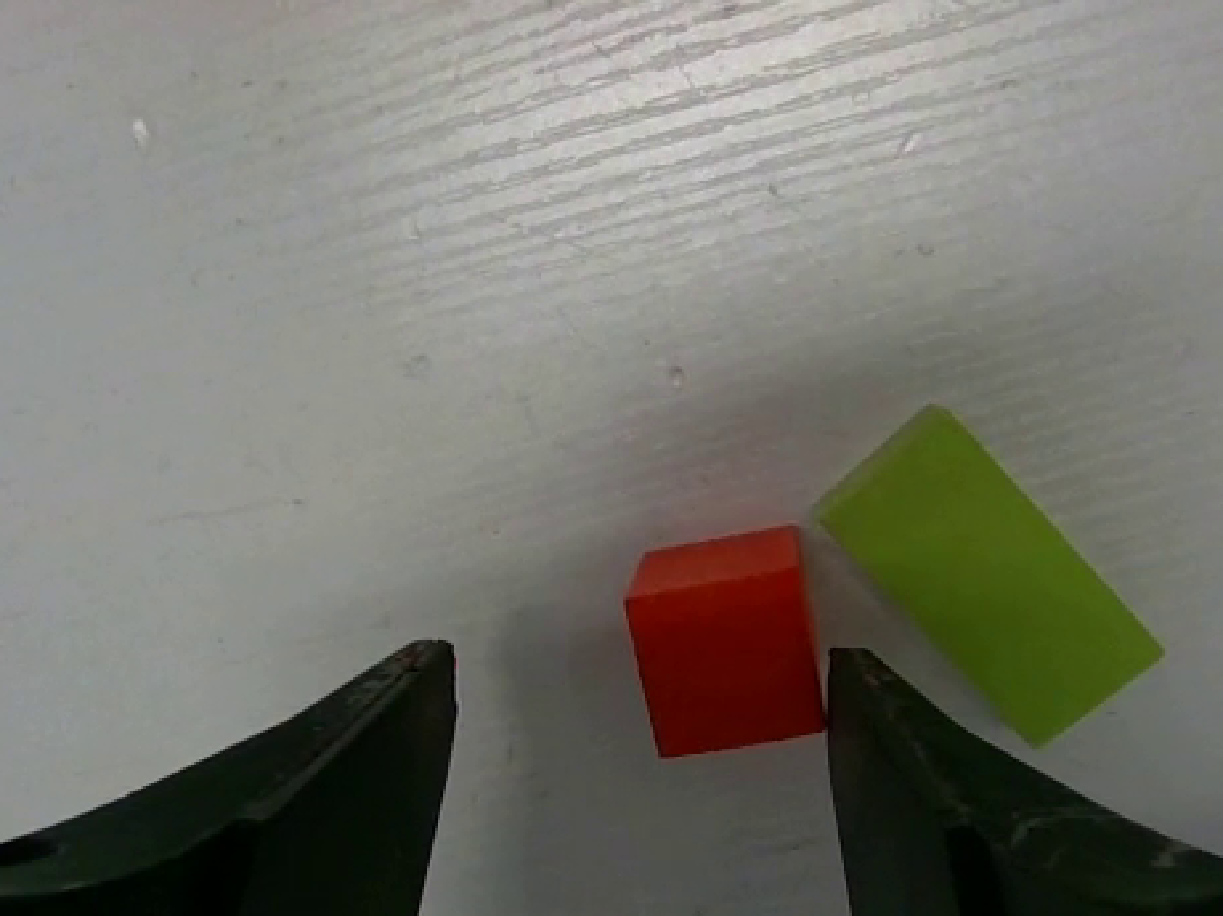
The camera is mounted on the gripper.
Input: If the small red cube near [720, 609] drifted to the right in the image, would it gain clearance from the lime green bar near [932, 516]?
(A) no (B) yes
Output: (A) no
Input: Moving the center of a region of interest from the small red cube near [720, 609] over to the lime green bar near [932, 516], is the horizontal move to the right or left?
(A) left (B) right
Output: (B) right
